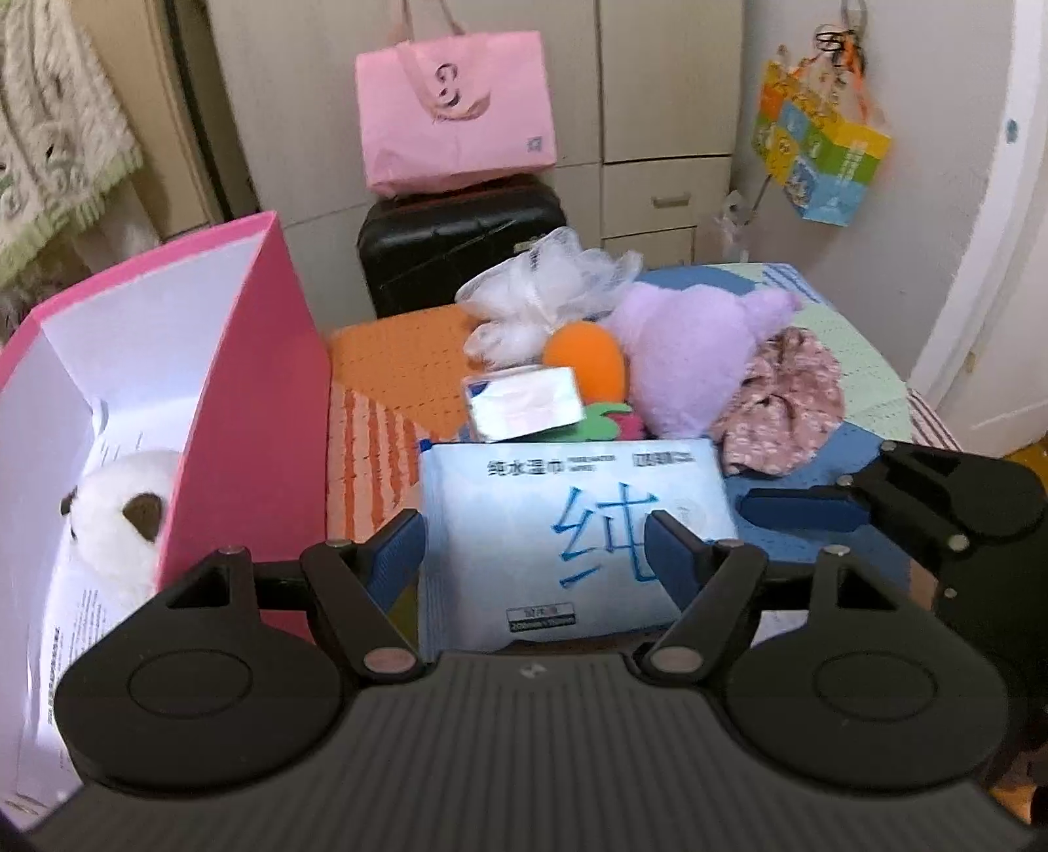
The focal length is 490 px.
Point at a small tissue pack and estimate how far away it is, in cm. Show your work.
Location: (524, 404)
Edges: (470, 414), (577, 387)
Apparent size = √((577 - 470)² + (414 - 387)²) = 110 px
True size ≈ 4.4 cm
Depth = focal length × true size / apparent size = 490 × 4.4 / 110 = 19.6 cm
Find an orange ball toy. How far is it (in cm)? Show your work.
Location: (587, 364)
Edges: (558, 330), (627, 396)
Apparent size = √((627 - 558)² + (396 - 330)²) = 95 px
True size ≈ 4.8 cm
Depth = focal length × true size / apparent size = 490 × 4.8 / 95 = 24.8 cm
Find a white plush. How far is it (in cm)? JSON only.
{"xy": [125, 512], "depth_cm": 13.8}
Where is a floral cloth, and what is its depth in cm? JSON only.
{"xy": [780, 400], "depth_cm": 21.9}
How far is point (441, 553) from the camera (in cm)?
15.6
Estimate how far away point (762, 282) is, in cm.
34.7
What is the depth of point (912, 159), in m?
0.50
